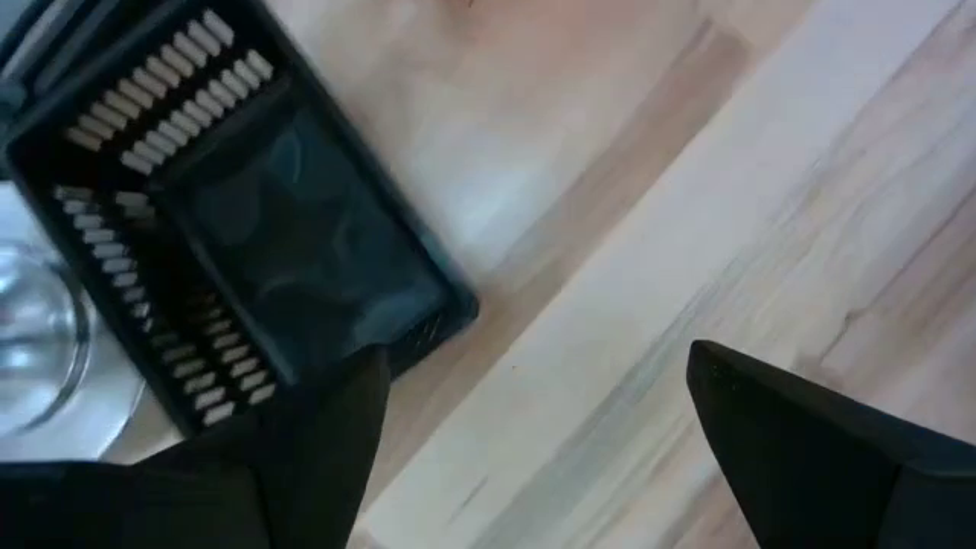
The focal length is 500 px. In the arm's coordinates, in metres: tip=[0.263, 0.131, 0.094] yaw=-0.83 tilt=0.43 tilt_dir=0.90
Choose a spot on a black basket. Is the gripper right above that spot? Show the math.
Black basket: at (147, 151)
Going straight down, the gripper lands at: (535, 341)
Error right in the image ~ -0.166 m
Error up in the image ~ 0.082 m
Image right, in the arm's axes = (cos(yaw), sin(yaw)) = (cos(-0.83), sin(-0.83)) = (0.675, -0.738)
Image up, in the arm's axes = (-sin(yaw), cos(yaw)) = (0.738, 0.675)
Move = error right * image right + error up * image up = -0.166 * (0.675, -0.738) + 0.082 * (0.738, 0.675) = (-0.052, 0.178) m
Goal = tip + move = (0.263, 0.131) + (-0.052, 0.178) = (0.211, 0.309) m
Distance to move = sqrt((-0.052)**2 + 0.178**2) = 0.185 m
Lined up (within 0.02 m)? 0.185 >= 0.02, so no
